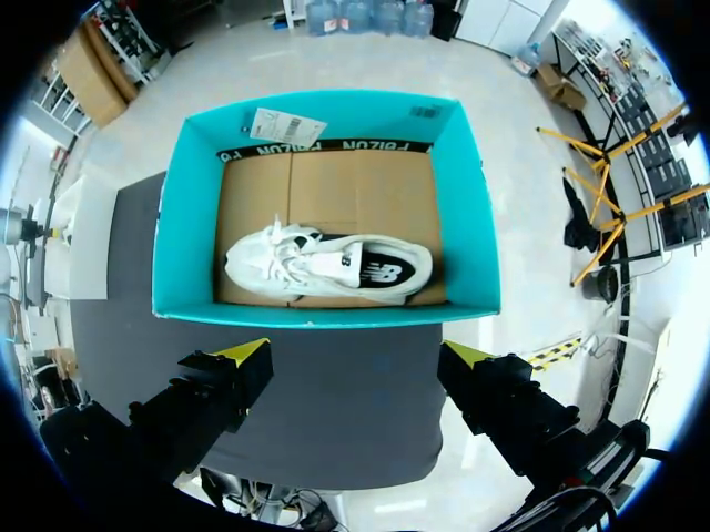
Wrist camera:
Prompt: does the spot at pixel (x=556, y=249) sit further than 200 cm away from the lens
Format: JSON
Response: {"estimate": false}

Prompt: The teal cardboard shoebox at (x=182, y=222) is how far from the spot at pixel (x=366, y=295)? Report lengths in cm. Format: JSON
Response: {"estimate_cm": 27.8}

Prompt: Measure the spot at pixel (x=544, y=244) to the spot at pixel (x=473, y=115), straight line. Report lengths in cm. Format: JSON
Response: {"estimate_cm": 102.8}

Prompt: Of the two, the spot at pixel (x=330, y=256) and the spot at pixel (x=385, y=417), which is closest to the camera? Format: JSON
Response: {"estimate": "spot at pixel (x=330, y=256)"}

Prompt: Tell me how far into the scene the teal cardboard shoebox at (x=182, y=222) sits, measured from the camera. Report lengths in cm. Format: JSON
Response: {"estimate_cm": 26.5}

